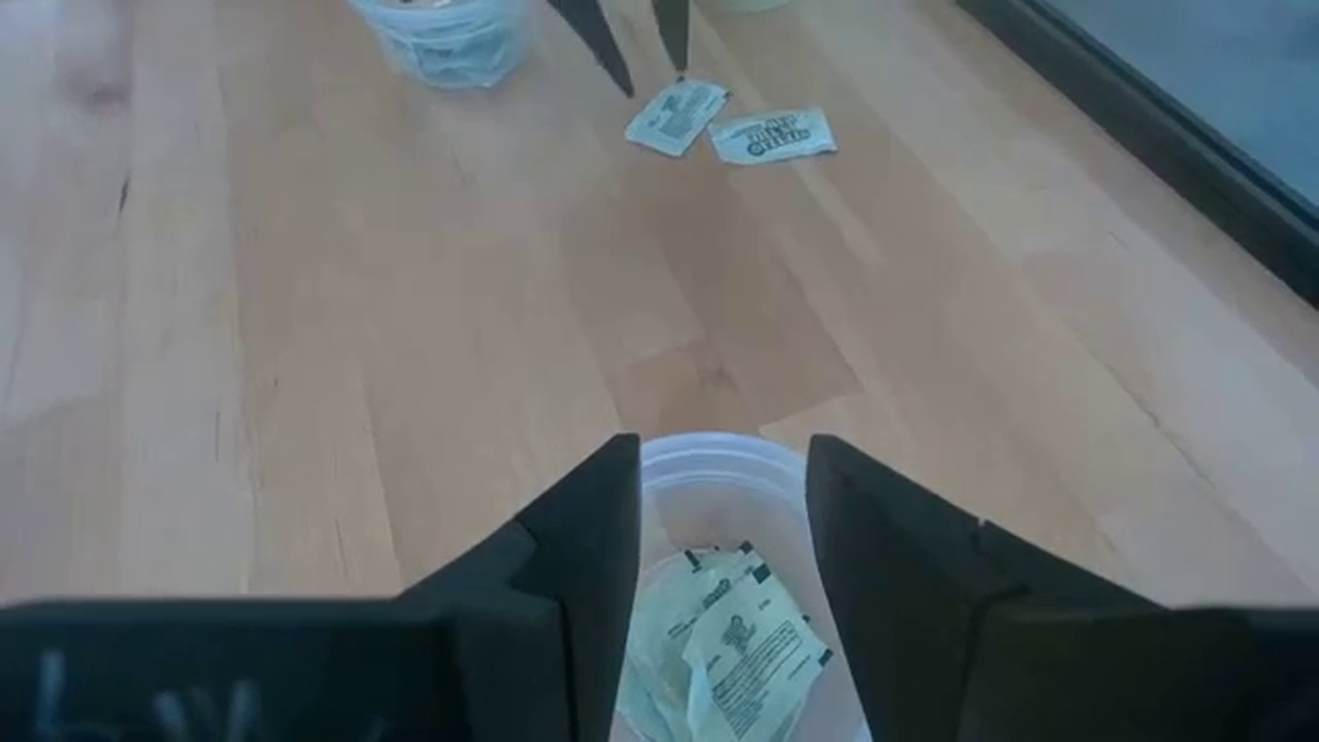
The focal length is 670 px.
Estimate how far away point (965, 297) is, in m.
0.288
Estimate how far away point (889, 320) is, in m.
0.284
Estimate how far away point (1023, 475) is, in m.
0.245
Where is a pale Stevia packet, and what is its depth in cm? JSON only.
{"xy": [780, 135], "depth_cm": 34.6}
